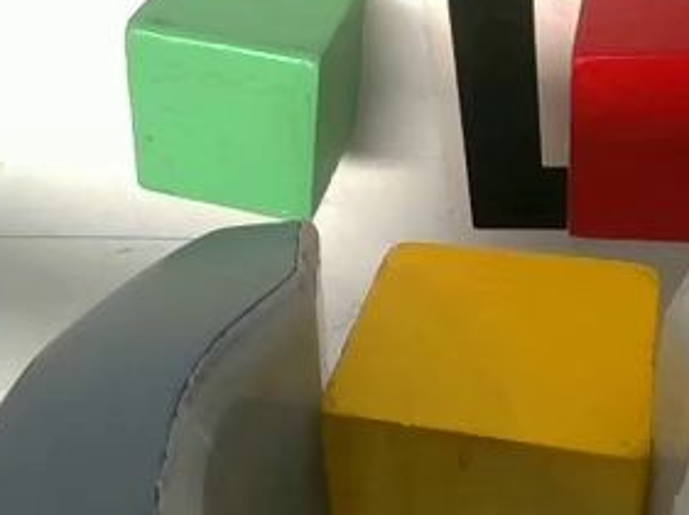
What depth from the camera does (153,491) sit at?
7.7 cm

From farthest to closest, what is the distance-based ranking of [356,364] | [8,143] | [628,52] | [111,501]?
[8,143], [628,52], [356,364], [111,501]

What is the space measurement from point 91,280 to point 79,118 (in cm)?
5.9

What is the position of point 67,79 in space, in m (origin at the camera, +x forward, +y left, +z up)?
(0.250, 0.072, 0.046)

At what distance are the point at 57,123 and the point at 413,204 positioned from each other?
0.324 feet

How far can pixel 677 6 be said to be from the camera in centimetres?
18.0

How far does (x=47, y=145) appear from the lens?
0.265 meters

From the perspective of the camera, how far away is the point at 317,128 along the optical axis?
7.59 inches

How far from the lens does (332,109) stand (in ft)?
0.665

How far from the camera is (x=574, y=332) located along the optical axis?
11.7 centimetres

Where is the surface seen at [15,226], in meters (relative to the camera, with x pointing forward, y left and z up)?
(0.288, 0.100, 0.009)

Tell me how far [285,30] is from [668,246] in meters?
0.108

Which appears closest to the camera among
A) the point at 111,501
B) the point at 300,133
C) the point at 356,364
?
the point at 111,501

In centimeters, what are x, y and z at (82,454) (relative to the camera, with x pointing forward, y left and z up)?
(8.2, 2.3, -1.7)

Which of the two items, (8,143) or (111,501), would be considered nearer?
(111,501)

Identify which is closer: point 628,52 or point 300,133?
point 628,52

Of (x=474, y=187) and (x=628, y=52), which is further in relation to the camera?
(x=474, y=187)

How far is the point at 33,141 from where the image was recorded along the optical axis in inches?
10.46

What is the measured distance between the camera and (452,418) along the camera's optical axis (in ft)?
0.351

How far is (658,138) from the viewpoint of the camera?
0.175 m

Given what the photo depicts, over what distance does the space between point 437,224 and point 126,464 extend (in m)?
0.177

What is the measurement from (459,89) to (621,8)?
1.95 inches

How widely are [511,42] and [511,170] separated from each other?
0.108ft
